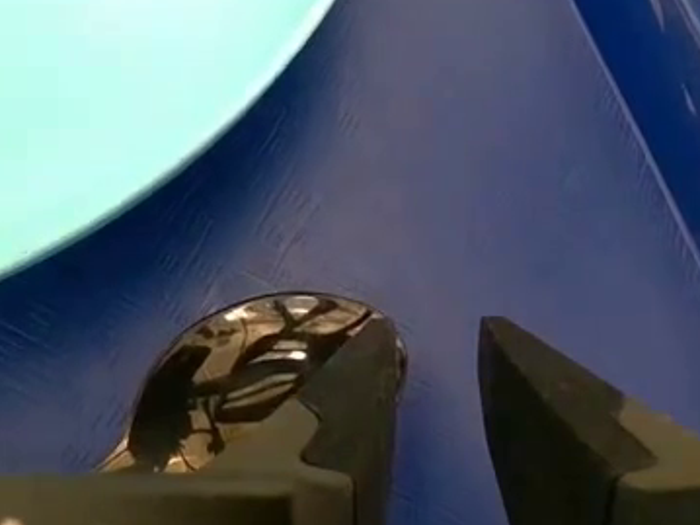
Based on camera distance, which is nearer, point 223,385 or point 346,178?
point 223,385

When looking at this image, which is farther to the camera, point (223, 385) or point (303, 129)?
point (303, 129)

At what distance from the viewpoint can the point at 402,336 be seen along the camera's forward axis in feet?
0.442

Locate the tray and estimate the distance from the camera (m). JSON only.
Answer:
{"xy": [663, 135], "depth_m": 0.151}

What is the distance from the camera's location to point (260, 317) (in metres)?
0.127

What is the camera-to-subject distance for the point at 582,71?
6.33 inches

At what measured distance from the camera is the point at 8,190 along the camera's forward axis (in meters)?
0.126

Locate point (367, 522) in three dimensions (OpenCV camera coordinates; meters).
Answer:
(0.002, 0.029, 0.071)

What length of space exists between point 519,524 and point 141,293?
0.085 meters

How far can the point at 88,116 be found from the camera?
0.438 feet

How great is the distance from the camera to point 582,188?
0.494 feet

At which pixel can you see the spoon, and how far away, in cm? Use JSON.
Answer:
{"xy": [258, 373], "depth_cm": 12.3}

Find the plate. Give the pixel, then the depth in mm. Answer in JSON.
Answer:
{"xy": [2, 57], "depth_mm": 138}

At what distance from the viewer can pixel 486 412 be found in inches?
3.90

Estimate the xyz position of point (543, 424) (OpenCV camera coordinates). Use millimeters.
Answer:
(23, 19, 73)

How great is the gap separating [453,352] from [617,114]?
3.07 inches

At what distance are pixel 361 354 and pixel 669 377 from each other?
8.8 centimetres

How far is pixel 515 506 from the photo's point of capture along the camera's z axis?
87mm

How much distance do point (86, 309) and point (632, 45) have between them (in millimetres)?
144
